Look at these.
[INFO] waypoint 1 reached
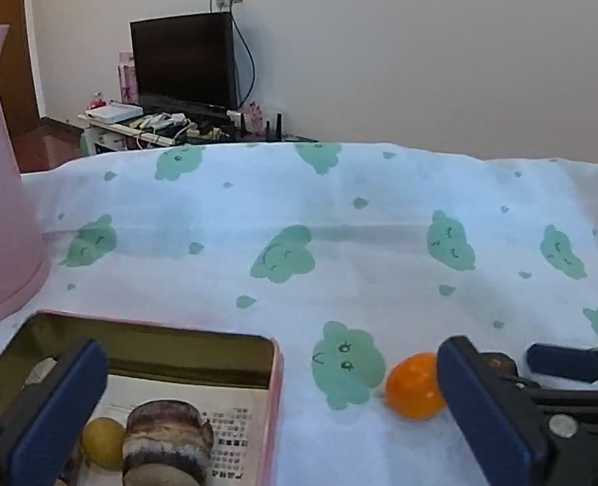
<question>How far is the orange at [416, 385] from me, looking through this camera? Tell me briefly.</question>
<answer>About 19.4 centimetres.</answer>
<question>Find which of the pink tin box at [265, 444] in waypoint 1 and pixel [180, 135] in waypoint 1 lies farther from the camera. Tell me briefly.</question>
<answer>Pixel [180, 135] in waypoint 1.</answer>
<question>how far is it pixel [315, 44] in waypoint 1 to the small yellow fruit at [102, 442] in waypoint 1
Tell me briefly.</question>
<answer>About 156.4 centimetres, straight-line.</answer>
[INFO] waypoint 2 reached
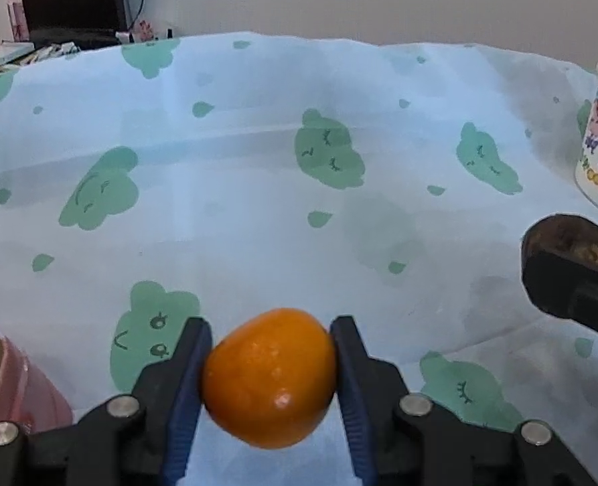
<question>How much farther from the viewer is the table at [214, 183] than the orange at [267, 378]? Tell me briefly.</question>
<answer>Close to 14.5 centimetres.</answer>
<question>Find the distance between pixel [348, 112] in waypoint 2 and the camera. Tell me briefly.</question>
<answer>Its depth is about 27.4 centimetres.</answer>
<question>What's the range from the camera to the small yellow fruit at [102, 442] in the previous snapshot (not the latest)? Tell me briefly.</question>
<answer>16.2 centimetres or so.</answer>
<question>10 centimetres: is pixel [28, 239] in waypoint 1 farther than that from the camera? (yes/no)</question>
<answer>Yes</answer>
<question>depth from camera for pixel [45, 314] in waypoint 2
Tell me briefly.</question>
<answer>Roughly 16.3 centimetres.</answer>
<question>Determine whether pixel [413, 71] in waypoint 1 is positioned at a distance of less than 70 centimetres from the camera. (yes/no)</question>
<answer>No</answer>
